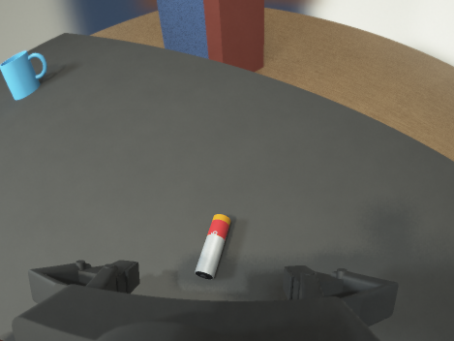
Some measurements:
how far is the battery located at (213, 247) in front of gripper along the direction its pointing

6.3 centimeters

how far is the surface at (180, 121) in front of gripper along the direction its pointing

19.2 centimeters

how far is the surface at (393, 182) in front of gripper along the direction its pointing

11.4 centimeters

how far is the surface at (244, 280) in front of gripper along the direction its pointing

6.0 centimeters

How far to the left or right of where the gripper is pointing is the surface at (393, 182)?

Right: 17.8 centimeters

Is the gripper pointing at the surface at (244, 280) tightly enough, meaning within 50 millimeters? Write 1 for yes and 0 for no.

1

